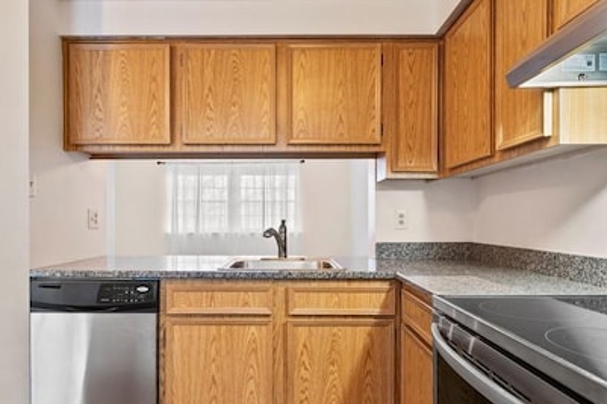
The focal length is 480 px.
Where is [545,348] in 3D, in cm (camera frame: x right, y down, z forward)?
(46, 28, 94)

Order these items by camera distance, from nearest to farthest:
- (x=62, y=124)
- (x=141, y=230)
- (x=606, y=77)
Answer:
1. (x=606, y=77)
2. (x=62, y=124)
3. (x=141, y=230)

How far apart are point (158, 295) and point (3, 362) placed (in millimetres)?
1537

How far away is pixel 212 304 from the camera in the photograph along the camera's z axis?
7.46 feet

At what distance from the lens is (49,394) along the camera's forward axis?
7.22 ft

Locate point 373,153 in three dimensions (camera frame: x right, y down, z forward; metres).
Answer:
(0.39, -0.27, 2.76)

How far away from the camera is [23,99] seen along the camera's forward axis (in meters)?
0.84

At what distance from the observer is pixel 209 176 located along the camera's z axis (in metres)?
5.42

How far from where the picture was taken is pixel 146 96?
262 centimetres

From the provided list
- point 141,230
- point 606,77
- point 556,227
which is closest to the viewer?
point 606,77

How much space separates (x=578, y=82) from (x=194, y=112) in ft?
6.02

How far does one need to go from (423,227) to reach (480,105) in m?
0.93

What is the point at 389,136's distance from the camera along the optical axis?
2.66 meters

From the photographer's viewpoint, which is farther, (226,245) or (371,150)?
(226,245)

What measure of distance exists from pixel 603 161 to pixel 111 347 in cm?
216

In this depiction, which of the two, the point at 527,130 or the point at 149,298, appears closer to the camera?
the point at 527,130

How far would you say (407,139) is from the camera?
266 cm

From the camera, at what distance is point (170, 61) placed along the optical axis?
264 centimetres

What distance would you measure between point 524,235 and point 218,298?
4.73ft

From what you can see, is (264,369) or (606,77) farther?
(264,369)

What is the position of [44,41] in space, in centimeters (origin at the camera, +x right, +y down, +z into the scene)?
(-133, -82, 248)

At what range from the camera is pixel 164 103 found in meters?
2.61

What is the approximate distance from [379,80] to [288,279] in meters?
1.19
